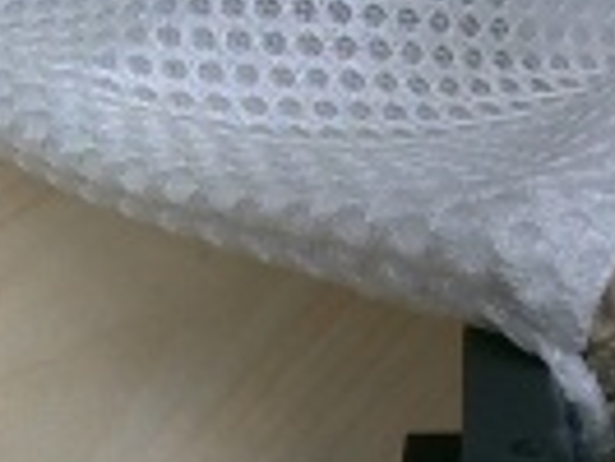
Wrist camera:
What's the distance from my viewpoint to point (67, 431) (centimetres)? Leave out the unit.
13.9
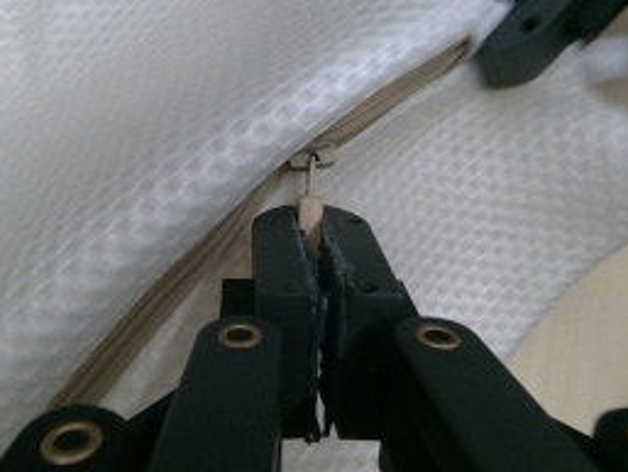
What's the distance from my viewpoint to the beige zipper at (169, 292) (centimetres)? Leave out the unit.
9.5
